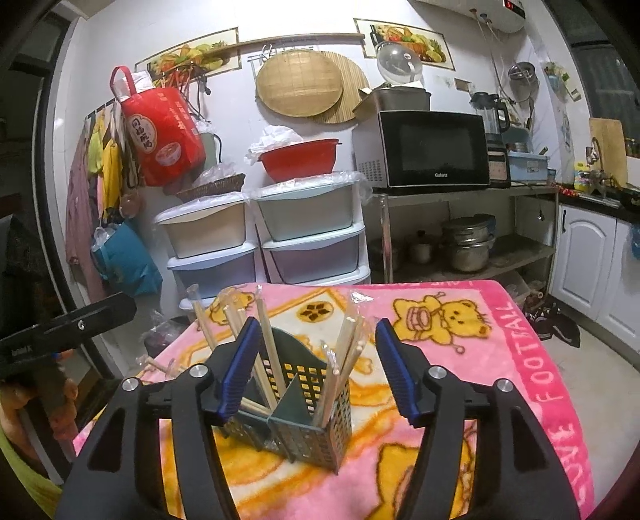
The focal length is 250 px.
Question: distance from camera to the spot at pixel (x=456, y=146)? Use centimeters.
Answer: 66cm.

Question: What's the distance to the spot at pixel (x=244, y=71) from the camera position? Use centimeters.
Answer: 83cm.

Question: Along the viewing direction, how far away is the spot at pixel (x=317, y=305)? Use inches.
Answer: 24in.

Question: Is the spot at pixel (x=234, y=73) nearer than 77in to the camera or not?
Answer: Yes.

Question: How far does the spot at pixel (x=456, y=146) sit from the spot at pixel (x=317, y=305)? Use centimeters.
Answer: 68cm.

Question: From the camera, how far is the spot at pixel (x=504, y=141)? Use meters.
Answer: 0.81m.

